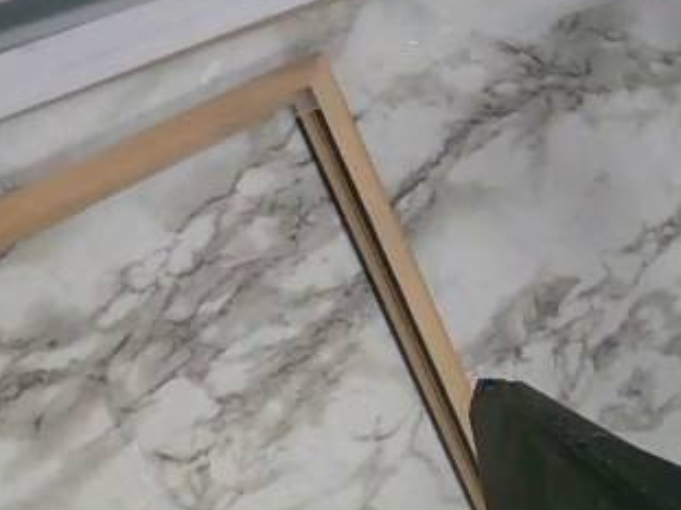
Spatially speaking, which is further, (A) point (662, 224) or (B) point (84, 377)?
(A) point (662, 224)

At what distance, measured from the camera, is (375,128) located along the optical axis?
1.561 ft

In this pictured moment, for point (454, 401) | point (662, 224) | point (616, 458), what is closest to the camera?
point (616, 458)

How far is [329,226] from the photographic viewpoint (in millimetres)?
458

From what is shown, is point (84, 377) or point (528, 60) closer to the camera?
point (84, 377)

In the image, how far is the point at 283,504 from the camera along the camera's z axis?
1.435 ft

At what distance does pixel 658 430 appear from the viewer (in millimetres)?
581

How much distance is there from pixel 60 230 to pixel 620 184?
36.1 centimetres

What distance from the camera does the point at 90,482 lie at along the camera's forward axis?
387mm

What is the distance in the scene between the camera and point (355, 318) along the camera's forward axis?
1.523 feet

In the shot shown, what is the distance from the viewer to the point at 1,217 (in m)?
0.353

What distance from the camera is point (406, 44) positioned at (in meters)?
0.488

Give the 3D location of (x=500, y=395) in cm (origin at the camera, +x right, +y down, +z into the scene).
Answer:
(2.5, 2.2, 13.7)

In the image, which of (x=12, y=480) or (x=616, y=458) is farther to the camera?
(x=12, y=480)

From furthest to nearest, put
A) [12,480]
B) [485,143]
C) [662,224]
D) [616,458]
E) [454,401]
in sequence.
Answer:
[662,224], [485,143], [454,401], [12,480], [616,458]

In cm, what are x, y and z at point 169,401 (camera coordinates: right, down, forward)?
(-8.3, 7.1, 40.9)

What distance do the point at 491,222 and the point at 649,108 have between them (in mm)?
155

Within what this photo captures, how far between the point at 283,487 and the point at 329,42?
235 millimetres

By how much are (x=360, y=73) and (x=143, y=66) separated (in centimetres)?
12.4

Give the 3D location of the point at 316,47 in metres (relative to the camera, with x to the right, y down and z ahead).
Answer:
(-0.014, -0.109, 0.459)

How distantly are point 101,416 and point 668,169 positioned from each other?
40.9 cm

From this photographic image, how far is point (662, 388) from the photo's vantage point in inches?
23.01

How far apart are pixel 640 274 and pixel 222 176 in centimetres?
29.9
